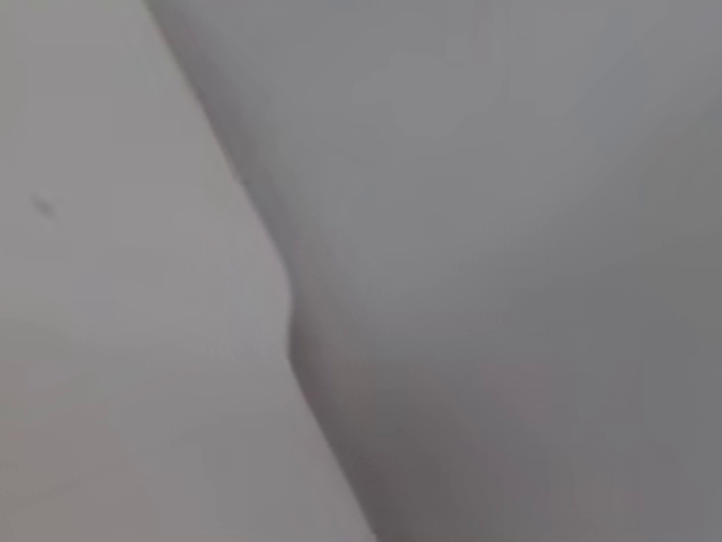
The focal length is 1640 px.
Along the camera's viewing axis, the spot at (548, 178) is 21in out.
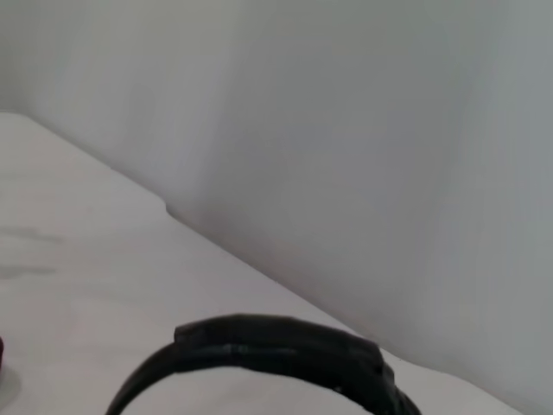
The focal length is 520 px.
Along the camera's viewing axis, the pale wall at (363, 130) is 19in out.
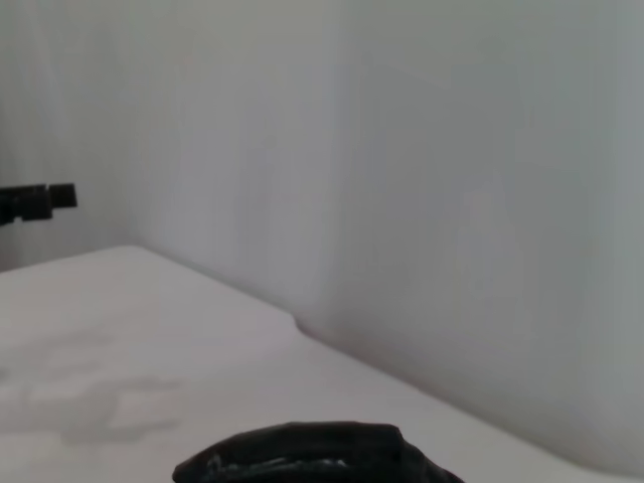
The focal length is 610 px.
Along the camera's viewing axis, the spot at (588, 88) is 17in out.
